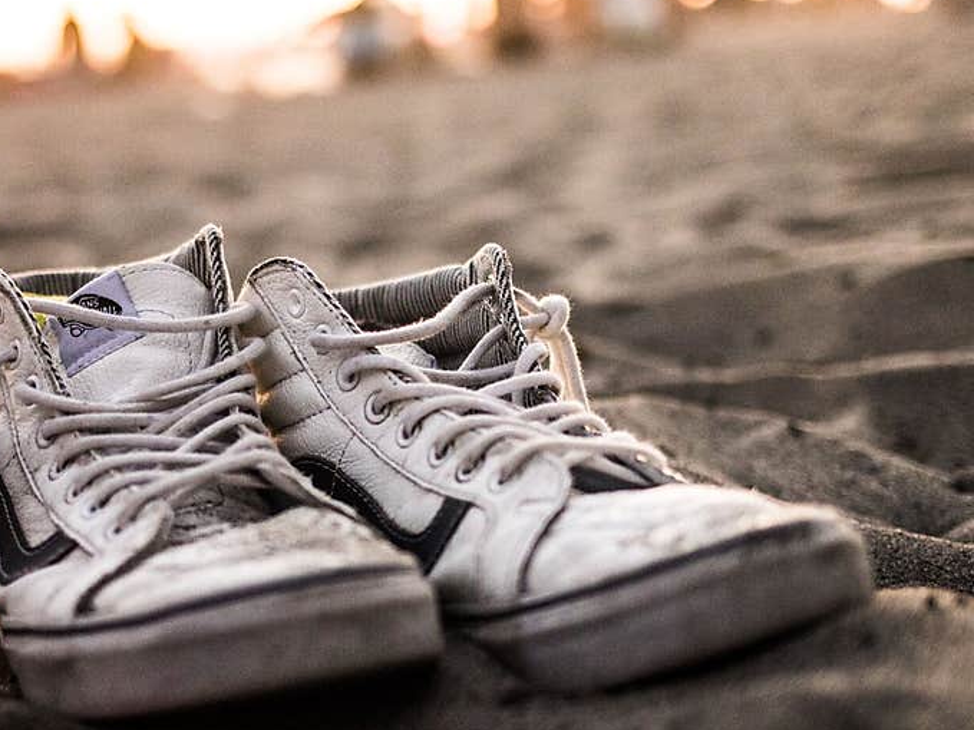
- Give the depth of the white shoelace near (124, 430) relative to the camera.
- Around 703 millimeters.
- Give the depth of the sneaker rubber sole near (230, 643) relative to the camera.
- Around 595 millimeters.
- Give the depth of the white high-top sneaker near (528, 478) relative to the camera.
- Around 669 millimeters.
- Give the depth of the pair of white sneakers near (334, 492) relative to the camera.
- Around 720 millimeters.
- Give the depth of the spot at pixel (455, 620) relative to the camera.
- Around 664 millimeters.
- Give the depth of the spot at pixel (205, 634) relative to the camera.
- Around 596 millimeters.
